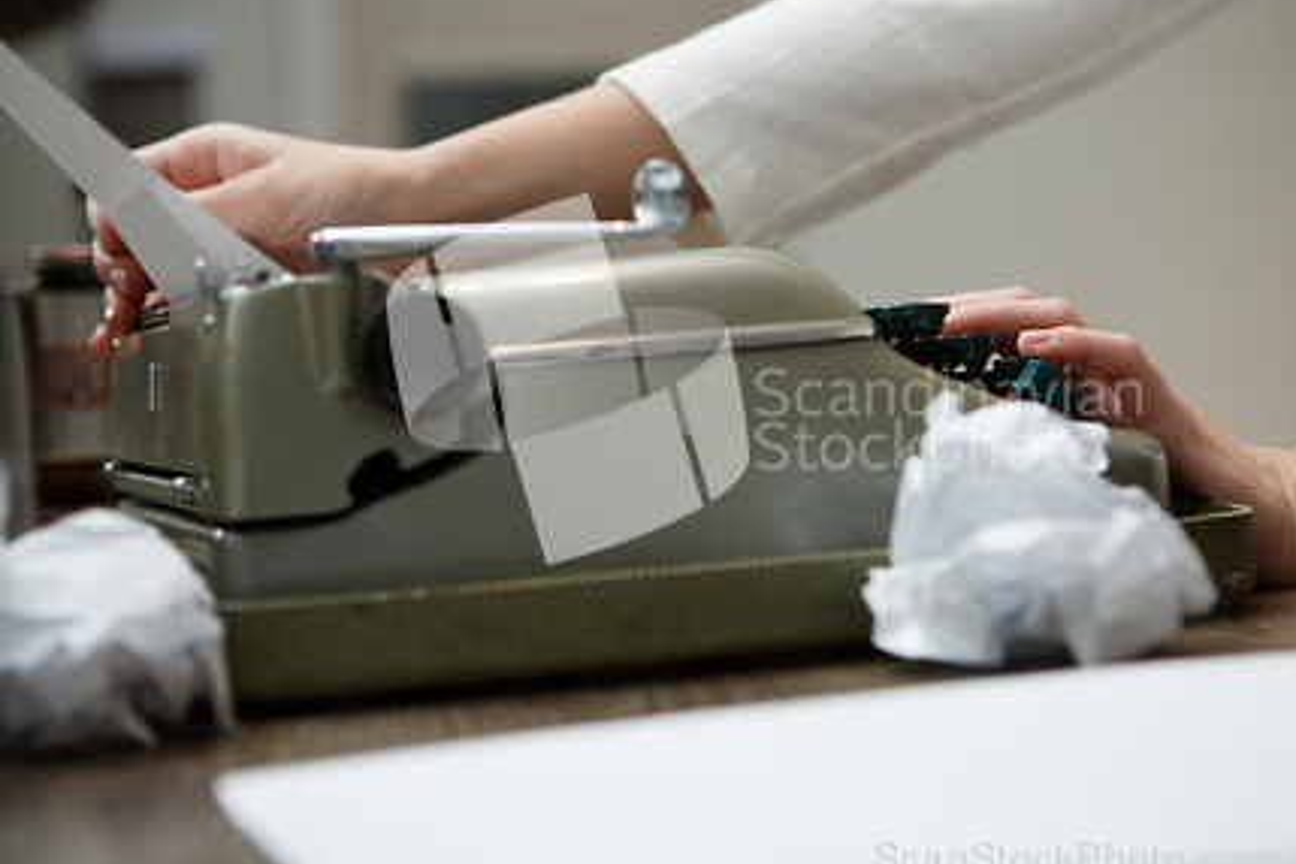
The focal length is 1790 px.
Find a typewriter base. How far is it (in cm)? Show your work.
Location: (593, 623)
Endpoints: (231, 660), (1246, 551)
Apparent span = sqrt((1246 - 231)**2 + (660 - 551)**2) = 1021 px
Physical span ~ 29.0 cm
Depth = focal length * physical span / apparent span = 1790 * 29.0 / 1021 = 50.8 cm
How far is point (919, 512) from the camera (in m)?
0.495
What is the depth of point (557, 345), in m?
0.521
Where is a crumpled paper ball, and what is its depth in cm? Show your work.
Location: (1028, 548)
Endpoints: (892, 518), (1215, 587)
Apparent span = sqrt((1215 - 892)**2 + (587 - 518)**2) = 330 px
Physical span ~ 8.9 cm
Depth = focal length * physical span / apparent span = 1790 * 8.9 / 330 = 48.3 cm
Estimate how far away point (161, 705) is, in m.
0.470
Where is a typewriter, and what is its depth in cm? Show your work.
Location: (436, 454)
Endpoints: (110, 463), (1243, 509)
Apparent span = sqrt((1243 - 110)**2 + (509 - 463)**2) = 1134 px
Physical span ~ 32.7 cm
Depth = focal length * physical span / apparent span = 1790 * 32.7 / 1134 = 51.6 cm
